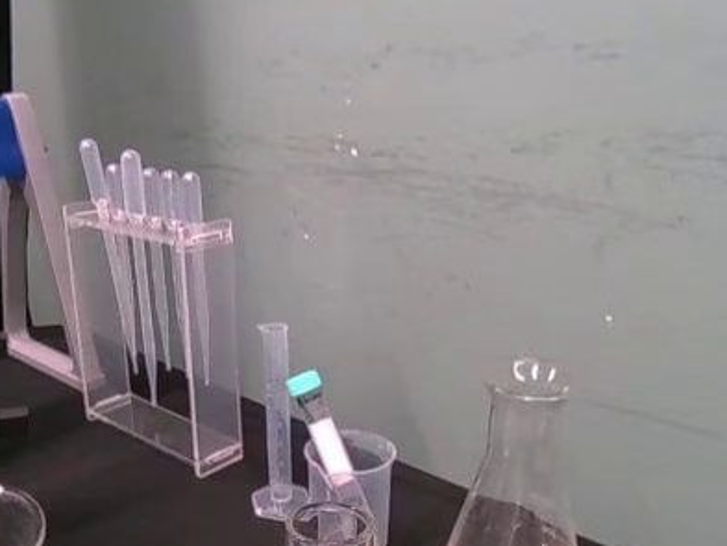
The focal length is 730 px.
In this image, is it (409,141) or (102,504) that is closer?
(102,504)

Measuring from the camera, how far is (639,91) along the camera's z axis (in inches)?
25.89

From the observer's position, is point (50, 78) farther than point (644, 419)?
Yes

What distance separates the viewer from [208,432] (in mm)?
529

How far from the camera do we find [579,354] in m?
0.733

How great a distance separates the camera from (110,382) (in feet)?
2.071

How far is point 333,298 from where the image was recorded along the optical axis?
3.096 feet

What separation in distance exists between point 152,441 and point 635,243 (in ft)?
1.492

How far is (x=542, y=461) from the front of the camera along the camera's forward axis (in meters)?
0.334

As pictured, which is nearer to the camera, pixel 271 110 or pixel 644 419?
pixel 644 419

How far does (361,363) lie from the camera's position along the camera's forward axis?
0.933 metres

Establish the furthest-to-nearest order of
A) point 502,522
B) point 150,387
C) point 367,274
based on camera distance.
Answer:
1. point 367,274
2. point 150,387
3. point 502,522

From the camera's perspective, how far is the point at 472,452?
0.844 meters

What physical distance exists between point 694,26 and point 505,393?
43.1cm

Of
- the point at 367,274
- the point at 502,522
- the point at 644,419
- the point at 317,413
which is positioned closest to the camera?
the point at 502,522

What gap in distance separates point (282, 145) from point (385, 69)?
0.189m

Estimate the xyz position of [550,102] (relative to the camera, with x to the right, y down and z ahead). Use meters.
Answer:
(0.169, -0.154, 0.710)

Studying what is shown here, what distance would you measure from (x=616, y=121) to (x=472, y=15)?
7.03 inches

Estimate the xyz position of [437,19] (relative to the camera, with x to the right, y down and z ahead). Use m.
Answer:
(0.072, -0.253, 0.773)

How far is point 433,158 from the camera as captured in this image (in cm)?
80.5

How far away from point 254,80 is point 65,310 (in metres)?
0.433

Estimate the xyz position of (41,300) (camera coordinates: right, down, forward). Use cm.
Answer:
(-42.8, 3.6, 93.0)

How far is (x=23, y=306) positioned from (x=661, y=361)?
643 mm
